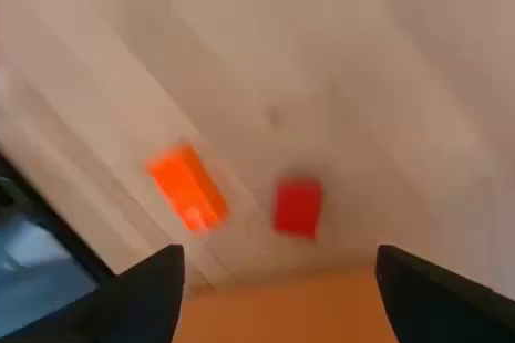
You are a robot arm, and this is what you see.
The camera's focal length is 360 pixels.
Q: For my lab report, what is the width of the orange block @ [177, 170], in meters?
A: 0.036 m.
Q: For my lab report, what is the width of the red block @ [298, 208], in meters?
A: 0.030 m.
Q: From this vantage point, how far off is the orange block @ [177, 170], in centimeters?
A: 26.1 cm.
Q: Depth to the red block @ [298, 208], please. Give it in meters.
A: 0.244 m.
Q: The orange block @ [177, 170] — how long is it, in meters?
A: 0.065 m.
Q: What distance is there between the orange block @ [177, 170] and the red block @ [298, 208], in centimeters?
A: 9.1 cm.
